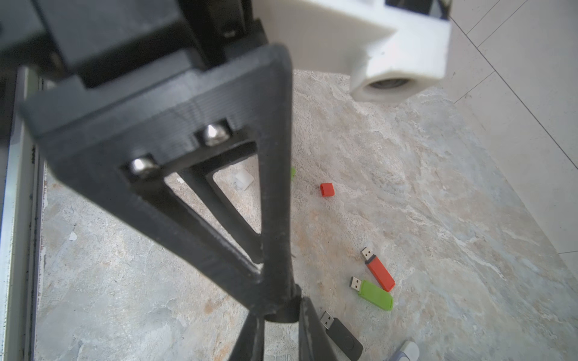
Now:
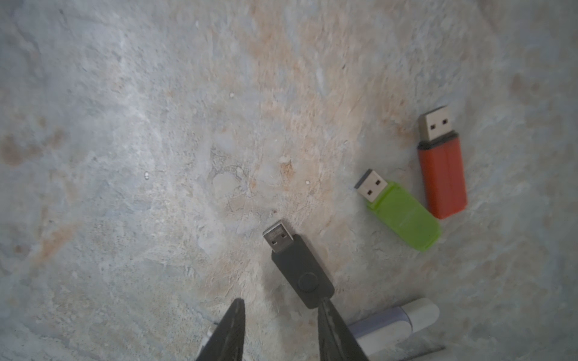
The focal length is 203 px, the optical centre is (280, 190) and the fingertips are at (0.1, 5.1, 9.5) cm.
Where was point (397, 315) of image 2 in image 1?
[399, 355]
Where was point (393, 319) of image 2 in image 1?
[399, 358]
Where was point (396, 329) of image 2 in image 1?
out of view
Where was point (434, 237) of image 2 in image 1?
[392, 302]
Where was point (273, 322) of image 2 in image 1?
out of view
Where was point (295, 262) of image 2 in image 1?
[338, 333]
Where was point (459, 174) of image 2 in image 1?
[385, 270]
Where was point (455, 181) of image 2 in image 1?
[384, 273]
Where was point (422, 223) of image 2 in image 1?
[383, 295]
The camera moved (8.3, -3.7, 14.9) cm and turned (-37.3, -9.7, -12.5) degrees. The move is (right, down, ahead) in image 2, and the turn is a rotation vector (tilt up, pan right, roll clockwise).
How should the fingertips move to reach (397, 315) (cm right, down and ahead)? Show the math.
Same point in image 1: (399, 355)
Lens distortion: small
Corrected for the turn = (399, 355) rotated by (37.3, 9.7, 12.5) degrees = (390, 222)
Shift in y = 222 - 315 = -93 px
Pixels from centre = 222 - 190 = 32 px
Depth = (focal length · move down - pixels from centre · move ahead) / shift = (203 · (-3.7) - 32 · 14.9) / (-93) = (-751.1 - 476.8) / (-93) = -1227.9 / (-93) = 13.2 cm
Right of the camera ≈ 7.6 cm
Down from the camera ≈ 7.6 cm
From the fingertips = (right, down, depth) - fingertips = (7.6, 7.6, 13.2) - (0.1, 5.1, 9.5) = (7.5, 2.5, 3.7) cm
Between the fingers? no
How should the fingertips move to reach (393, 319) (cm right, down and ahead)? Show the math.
Same point in image 1: (399, 358)
Lens distortion: small
Corrected for the turn = (399, 358) rotated by (37.3, 9.7, 12.5) degrees = (389, 224)
Shift in y = 224 - 319 = -95 px
Pixels from centre = 224 - 190 = 34 px
Depth = (focal length · move down - pixels from centre · move ahead) / shift = (203 · (-3.7) - 34 · 14.9) / (-95) = (-751.1 - 506.6) / (-95) = -1257.7 / (-95) = 13.2 cm
Right of the camera ≈ 7.3 cm
Down from the camera ≈ 7.8 cm
From the fingertips = (right, down, depth) - fingertips = (7.3, 7.8, 13.2) - (0.1, 5.1, 9.5) = (7.2, 2.7, 3.7) cm
Between the fingers? no
